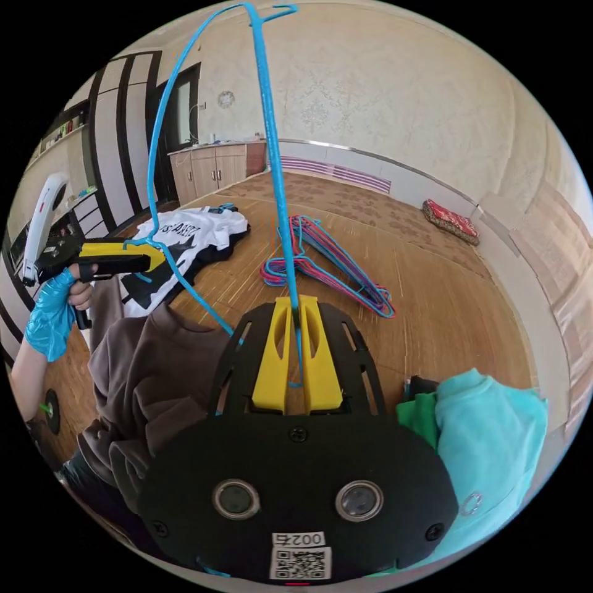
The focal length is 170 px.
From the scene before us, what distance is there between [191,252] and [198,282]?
125 millimetres

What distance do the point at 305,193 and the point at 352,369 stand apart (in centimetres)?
146.0

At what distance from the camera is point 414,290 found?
0.602 meters

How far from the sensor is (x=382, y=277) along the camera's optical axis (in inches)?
24.62

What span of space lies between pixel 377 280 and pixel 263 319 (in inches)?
23.65

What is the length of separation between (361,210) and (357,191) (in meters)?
0.645

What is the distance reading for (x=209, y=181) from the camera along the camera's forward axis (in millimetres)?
1689

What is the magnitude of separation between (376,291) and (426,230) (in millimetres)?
1198

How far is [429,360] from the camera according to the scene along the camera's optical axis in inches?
16.18

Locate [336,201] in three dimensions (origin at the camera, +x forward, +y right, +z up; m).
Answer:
(1.161, 0.279, 0.725)

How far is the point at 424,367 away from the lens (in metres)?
0.397

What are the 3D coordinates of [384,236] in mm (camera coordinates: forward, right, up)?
(876, 485, 351)

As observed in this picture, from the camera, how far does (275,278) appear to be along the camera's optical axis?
45.7 centimetres

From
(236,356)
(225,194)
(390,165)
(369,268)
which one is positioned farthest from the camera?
(390,165)

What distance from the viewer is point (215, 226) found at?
2.162 ft

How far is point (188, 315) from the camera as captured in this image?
417 millimetres

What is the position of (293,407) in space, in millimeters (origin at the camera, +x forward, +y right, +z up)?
(313, -11, -221)

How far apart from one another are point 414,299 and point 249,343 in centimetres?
66.9

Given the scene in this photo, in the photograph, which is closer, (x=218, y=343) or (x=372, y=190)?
(x=218, y=343)

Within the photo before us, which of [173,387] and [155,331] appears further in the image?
[155,331]

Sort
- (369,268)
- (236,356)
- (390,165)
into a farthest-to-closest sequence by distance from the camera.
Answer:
(390,165), (369,268), (236,356)

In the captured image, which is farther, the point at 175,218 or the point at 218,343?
the point at 175,218

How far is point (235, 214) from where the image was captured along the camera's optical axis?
752 mm
